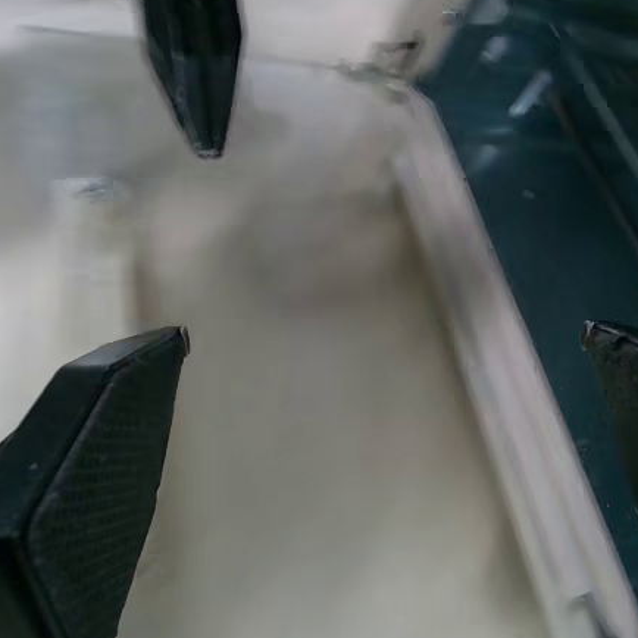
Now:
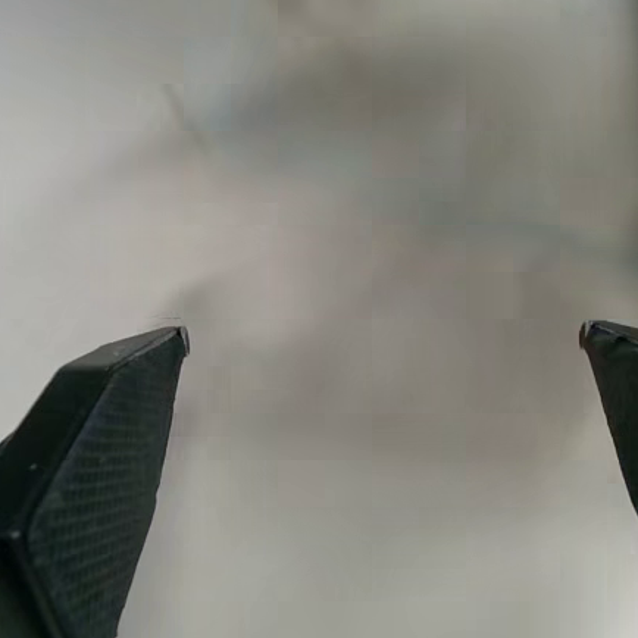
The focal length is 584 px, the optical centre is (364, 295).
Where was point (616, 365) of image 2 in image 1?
on the gripper
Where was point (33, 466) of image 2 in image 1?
on the gripper
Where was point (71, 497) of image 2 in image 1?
on the gripper
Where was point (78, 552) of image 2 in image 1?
on the gripper
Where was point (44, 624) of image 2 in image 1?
on the gripper
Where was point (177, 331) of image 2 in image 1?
on the gripper
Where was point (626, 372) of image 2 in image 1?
on the gripper
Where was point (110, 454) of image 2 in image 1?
on the gripper
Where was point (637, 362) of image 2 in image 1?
on the gripper
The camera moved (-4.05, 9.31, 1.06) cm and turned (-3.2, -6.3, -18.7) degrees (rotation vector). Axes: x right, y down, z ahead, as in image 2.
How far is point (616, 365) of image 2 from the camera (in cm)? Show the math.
In image 1: it moves with the camera, so can't triangulate
Depth: about 9.0 cm
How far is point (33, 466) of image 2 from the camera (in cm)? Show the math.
In image 1: it moves with the camera, so can't triangulate
Depth: about 6.0 cm
